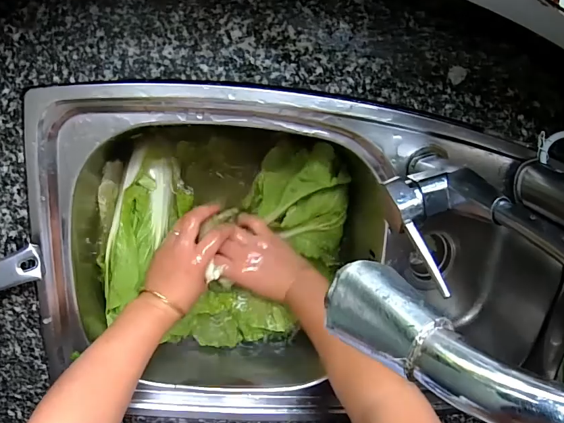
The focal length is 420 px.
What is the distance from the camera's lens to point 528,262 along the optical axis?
59.4 cm

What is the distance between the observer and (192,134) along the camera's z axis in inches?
18.66

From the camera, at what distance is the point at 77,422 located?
276 millimetres

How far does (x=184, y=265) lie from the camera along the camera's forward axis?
1.438 feet

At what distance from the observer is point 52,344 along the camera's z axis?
0.391 m

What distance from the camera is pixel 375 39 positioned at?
1.206 feet

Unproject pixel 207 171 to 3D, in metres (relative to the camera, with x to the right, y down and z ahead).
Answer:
(-0.087, -0.049, 0.496)

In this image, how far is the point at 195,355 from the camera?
521 mm

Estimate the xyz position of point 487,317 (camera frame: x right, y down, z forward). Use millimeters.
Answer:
(361, 158, 640)

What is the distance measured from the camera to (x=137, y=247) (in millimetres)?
462

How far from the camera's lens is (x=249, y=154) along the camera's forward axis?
495 millimetres
